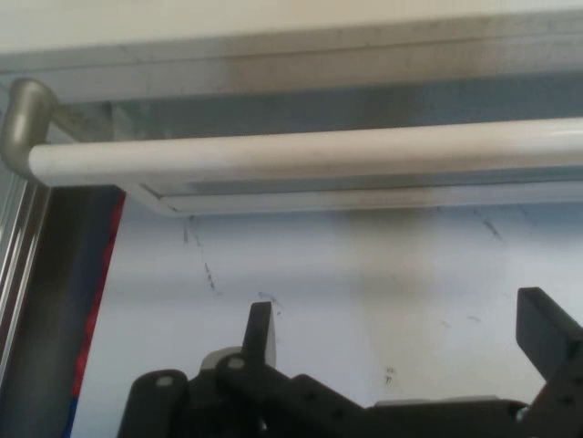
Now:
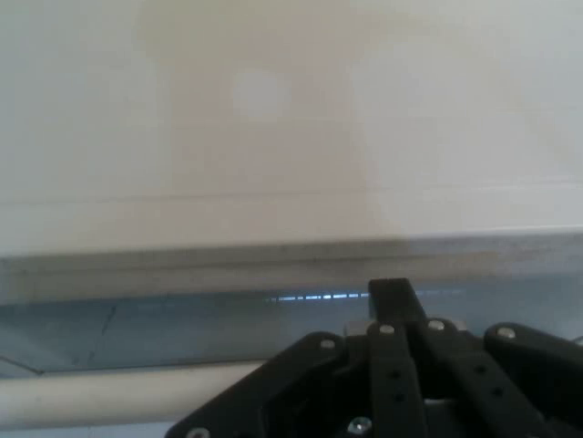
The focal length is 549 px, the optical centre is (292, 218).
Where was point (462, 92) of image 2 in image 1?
out of view
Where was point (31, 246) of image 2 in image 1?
[141, 36]
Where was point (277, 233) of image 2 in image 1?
[335, 18]
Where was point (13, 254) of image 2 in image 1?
[128, 42]
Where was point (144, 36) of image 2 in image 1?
out of view
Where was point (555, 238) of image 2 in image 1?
out of view
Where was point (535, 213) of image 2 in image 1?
out of view
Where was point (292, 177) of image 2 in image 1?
out of view
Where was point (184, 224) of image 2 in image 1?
[258, 15]
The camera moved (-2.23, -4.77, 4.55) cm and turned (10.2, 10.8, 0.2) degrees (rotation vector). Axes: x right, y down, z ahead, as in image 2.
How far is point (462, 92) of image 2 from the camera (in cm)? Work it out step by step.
Match in image 1: out of view, so can't triangulate
Depth by eye ~ 23.5 cm
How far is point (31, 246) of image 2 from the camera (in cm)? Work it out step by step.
Match in image 1: (141, 36)
Lens distortion: small
Corrected for the turn = (141, 36) rotated by (-10.2, -10.8, -0.2) degrees = (31, 131)
Disparity in y = 131 - 246 = -115 px
Pixels from centre = 131 - 218 = -87 px
Depth = (focal length * move down - pixels from centre * move ahead) / disparity = (549 * (-4.77) - (-87) * 4.55) / (-115) = (-2618.73 - (-395.85)) / (-115) = -2222.88 / (-115) = 19.3 cm
